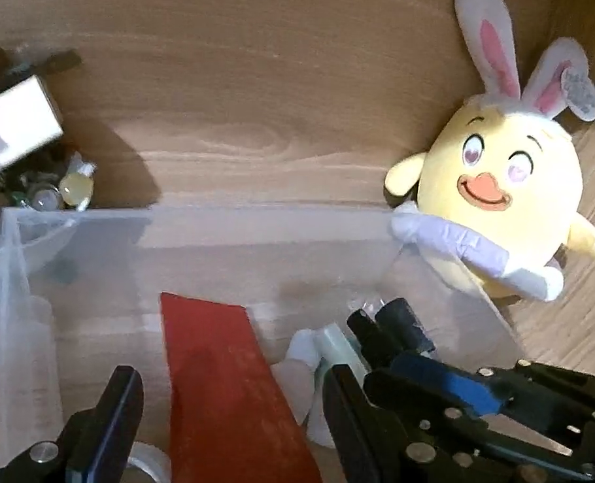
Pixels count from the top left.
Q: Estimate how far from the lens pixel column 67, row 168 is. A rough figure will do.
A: 20 centimetres
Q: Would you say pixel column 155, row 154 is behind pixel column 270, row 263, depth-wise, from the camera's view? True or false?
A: True
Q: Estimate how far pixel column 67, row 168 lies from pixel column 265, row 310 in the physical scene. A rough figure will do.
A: 15 centimetres
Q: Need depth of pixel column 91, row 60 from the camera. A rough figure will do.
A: 21 centimetres
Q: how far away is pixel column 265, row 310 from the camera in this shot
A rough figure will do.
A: 26 centimetres
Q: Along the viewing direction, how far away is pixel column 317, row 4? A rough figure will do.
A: 25 centimetres
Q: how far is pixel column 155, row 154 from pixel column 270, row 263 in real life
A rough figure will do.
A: 12 centimetres
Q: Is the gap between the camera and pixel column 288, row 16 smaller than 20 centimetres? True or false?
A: False
